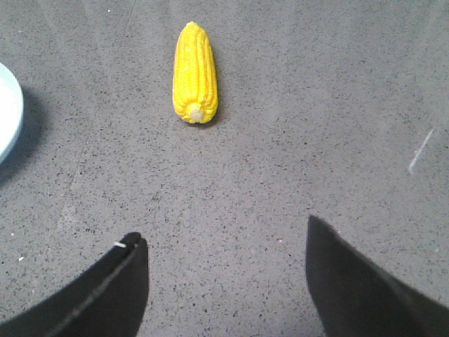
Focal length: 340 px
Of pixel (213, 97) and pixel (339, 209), pixel (339, 209) is lower.
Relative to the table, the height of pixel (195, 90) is 45 millimetres.
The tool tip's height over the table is 170 millimetres.
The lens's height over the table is 280 millimetres.
